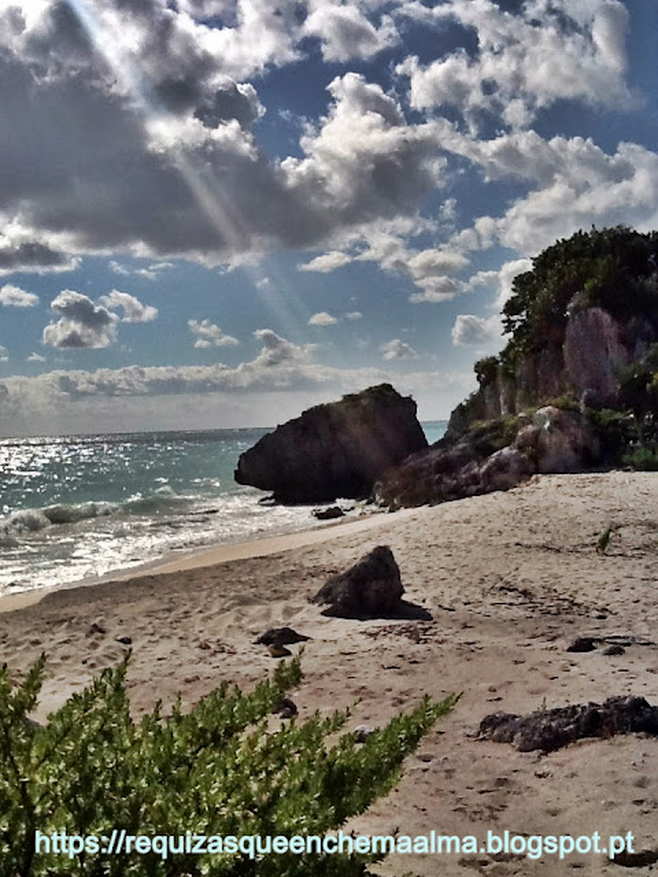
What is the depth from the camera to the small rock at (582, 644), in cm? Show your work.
Opposite edges: (566, 649), (595, 648)
Real span parallel to the image plane ~ 35.1 cm
Span in pixels = sqrt((595 - 566)**2 + (649 - 648)**2) = 29 px
Focal length ~ 680 px
Depth = focal length * real span / span in pixels = 680 * 35.1 / 29 = 823.0 cm
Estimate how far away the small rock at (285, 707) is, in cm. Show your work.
Opposite edges: (273, 711), (298, 711)
Real span parallel to the image plane ~ 23.7 cm
Span in pixels = 298 - 273 = 25 px
Depth = focal length * real span / span in pixels = 680 * 23.7 / 25 = 644.6 cm
